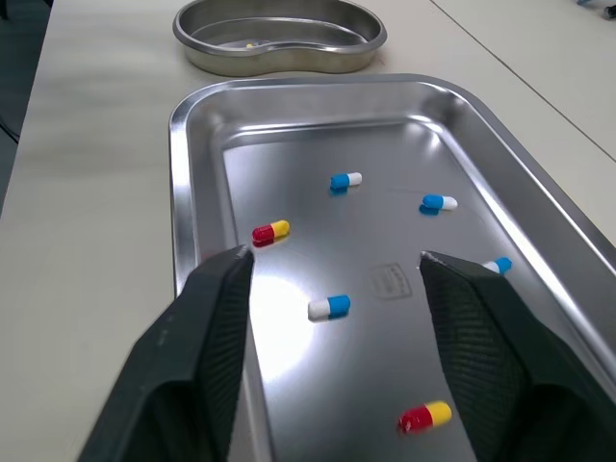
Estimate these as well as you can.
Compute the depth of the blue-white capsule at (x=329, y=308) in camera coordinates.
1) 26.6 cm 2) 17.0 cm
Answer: 2
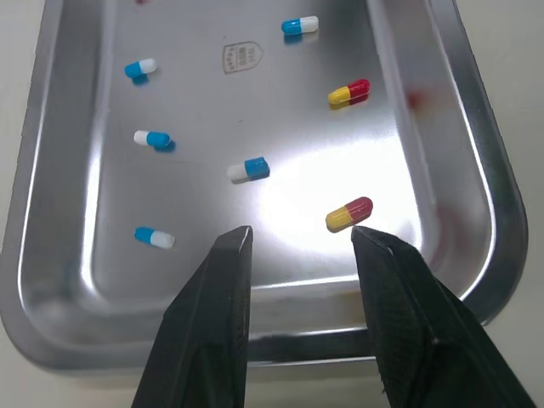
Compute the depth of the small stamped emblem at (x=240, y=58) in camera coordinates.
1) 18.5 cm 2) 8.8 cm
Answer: 1
